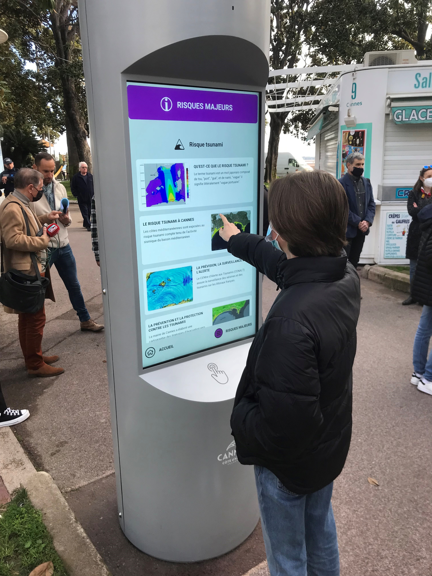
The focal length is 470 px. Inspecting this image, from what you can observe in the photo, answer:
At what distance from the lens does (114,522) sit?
9.00 feet

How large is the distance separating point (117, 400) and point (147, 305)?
19.5 inches

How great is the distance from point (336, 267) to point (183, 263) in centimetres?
84

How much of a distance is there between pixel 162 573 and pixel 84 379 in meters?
2.47

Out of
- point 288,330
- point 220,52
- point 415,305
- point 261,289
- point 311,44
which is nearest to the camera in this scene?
point 288,330

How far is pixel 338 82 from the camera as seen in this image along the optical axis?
8.98m

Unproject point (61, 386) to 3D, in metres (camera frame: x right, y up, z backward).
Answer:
(-1.47, -0.94, -4.45)

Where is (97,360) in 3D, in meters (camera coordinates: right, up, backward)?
(-1.28, -0.77, -5.00)

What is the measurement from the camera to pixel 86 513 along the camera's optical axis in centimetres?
282

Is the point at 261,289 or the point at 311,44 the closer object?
the point at 261,289

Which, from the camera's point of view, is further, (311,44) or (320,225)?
(311,44)

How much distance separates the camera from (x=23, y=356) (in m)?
4.83

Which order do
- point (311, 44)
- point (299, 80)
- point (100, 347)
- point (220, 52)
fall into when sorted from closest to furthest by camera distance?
1. point (220, 52)
2. point (100, 347)
3. point (299, 80)
4. point (311, 44)

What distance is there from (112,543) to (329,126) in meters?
10.5

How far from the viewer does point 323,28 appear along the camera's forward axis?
1722 centimetres

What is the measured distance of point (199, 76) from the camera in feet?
6.64

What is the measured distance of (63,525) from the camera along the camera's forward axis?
2.60m

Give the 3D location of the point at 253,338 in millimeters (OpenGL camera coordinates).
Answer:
(213, -291, -2684)

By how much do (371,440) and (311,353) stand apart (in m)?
2.48

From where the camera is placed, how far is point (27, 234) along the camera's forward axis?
13.8ft

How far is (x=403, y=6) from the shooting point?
16.0 meters

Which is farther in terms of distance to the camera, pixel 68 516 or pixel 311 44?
pixel 311 44

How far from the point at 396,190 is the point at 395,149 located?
2.37 ft
